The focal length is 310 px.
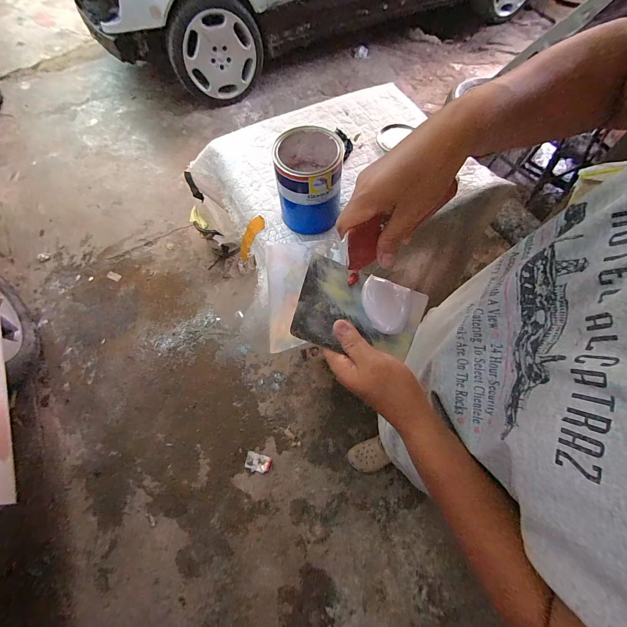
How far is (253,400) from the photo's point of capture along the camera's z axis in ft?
4.714

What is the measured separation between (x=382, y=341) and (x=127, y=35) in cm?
281.9

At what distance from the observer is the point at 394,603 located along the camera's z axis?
3.849 feet

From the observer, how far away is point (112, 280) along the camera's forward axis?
1753 millimetres

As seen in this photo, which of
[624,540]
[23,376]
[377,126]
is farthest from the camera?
[23,376]

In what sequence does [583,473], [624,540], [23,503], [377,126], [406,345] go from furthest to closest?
1. [23,503]
2. [377,126]
3. [406,345]
4. [583,473]
5. [624,540]

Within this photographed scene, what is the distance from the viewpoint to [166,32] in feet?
6.868

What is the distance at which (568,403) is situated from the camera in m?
0.227

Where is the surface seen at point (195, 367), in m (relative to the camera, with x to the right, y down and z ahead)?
(-0.580, 0.264, 1.526)

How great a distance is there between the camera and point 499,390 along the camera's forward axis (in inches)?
12.02

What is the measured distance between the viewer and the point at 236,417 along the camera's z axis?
1426 millimetres

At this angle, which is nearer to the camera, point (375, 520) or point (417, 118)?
point (417, 118)

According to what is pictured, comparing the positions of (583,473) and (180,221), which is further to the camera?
(180,221)

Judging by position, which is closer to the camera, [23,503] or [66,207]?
[23,503]

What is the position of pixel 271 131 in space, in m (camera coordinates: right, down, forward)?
(-0.142, -0.616, 1.054)

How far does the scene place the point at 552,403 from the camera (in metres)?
0.237

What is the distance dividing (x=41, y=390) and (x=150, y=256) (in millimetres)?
854

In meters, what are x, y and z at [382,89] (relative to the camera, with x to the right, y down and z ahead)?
(0.261, -0.847, 1.177)

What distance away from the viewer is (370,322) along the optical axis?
344mm

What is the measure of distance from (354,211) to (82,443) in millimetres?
1667

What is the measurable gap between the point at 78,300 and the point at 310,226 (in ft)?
5.012

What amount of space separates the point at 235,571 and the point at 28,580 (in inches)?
29.09

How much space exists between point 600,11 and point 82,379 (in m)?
2.763
